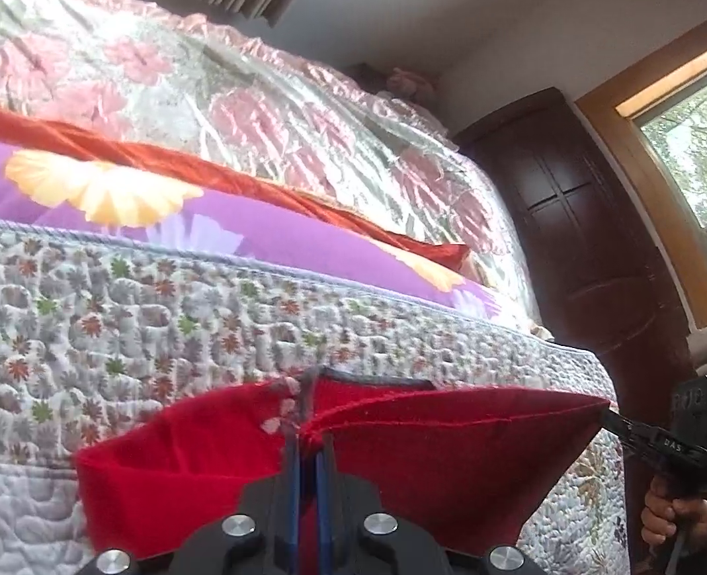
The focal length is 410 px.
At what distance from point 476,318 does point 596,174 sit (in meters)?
1.113

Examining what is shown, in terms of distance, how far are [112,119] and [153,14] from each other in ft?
1.373

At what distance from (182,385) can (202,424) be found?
30mm

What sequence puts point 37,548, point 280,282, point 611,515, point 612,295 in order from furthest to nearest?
point 612,295 > point 611,515 > point 280,282 > point 37,548

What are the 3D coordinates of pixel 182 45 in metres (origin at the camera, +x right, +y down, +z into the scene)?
(-0.354, -0.550, 0.725)

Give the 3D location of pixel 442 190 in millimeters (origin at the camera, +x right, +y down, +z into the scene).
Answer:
(250, -273, 1100)

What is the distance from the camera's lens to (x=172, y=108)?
2.136 feet

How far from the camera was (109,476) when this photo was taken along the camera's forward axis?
0.186 meters

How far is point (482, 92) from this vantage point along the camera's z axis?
1552 mm

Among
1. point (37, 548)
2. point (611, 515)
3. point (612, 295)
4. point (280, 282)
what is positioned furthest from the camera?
point (612, 295)

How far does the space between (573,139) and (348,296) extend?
135.3 cm

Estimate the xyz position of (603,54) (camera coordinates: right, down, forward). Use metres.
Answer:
(1.018, -0.958, 1.197)

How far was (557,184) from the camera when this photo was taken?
4.180 ft

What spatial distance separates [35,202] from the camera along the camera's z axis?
22.1cm

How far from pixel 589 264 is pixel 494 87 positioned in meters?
0.864

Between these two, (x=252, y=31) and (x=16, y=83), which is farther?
(x=252, y=31)

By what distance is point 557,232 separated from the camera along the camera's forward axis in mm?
1245

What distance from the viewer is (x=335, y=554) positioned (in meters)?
0.067

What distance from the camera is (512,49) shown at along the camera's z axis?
146.7 cm

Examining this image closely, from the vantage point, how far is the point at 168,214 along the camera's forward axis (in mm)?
294

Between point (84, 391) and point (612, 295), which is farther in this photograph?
point (612, 295)

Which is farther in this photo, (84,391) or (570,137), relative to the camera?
(570,137)
